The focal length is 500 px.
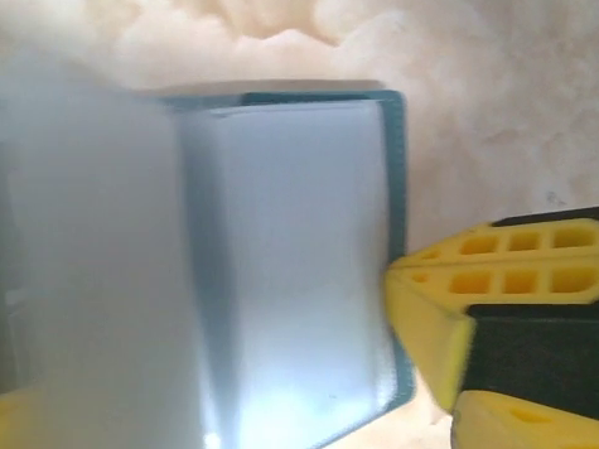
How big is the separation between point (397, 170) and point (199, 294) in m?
0.08

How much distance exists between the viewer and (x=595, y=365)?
11.0cm

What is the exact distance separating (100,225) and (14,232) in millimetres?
16

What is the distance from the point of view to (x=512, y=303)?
0.12m

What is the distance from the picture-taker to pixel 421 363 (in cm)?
14.1

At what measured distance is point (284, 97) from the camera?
0.14 meters

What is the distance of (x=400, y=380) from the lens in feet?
0.53

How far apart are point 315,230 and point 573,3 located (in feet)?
0.60

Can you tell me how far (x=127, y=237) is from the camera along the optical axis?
105 millimetres

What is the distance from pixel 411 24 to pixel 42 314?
145 mm

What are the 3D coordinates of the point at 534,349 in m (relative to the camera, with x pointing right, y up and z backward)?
(0.053, -0.028, -0.115)

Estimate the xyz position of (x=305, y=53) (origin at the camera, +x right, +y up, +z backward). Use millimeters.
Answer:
(2, 50, -145)

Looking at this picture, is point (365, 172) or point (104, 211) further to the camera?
point (365, 172)

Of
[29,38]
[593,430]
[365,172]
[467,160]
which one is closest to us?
[593,430]

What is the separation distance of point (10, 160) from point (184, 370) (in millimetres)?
60

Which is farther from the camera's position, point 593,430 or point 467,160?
point 467,160

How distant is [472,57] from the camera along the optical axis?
0.19 m

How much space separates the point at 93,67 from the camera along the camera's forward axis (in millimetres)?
110

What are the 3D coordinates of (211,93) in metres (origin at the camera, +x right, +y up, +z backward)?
(-0.023, 0.034, -0.127)

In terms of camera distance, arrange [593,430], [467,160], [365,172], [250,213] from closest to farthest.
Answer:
[593,430], [250,213], [365,172], [467,160]

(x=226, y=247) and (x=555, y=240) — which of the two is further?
(x=555, y=240)

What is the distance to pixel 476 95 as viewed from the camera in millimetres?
193

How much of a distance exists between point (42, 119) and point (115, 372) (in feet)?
0.19
